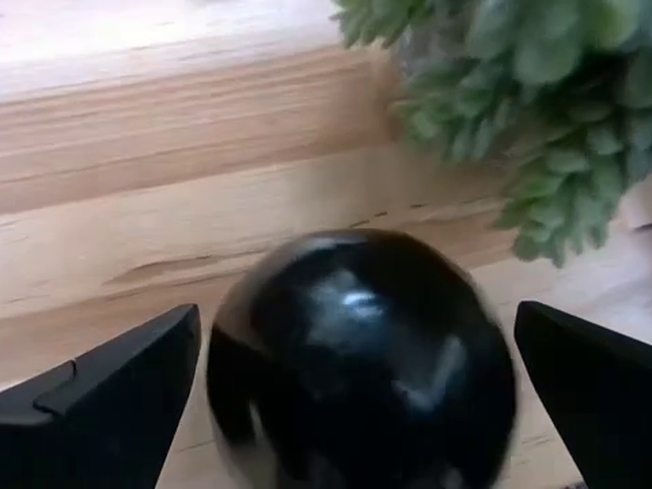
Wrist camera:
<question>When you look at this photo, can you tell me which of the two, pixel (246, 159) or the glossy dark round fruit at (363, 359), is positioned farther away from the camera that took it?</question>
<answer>Pixel (246, 159)</answer>
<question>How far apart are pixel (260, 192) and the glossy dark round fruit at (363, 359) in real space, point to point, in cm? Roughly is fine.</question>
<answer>About 7 cm</answer>
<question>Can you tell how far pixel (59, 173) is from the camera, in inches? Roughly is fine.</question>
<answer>About 5 in</answer>
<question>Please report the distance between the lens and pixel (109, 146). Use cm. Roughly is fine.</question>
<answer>About 13 cm</answer>
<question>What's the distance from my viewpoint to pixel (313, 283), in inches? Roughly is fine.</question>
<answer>About 3 in</answer>
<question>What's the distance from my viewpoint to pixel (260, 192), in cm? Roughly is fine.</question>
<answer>About 13 cm</answer>
